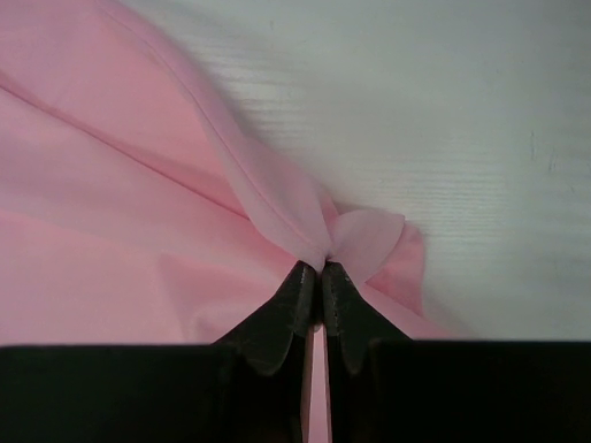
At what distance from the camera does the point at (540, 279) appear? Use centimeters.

22.4cm or so.

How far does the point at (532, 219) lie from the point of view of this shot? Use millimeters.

It's roughly 222mm from the lens.

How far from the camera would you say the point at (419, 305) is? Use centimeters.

Estimated at 22.9cm.

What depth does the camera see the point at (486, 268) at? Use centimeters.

Somewhere near 22.5cm.

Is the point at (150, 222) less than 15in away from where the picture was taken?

Yes

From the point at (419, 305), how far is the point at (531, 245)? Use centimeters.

About 6.4cm apart.

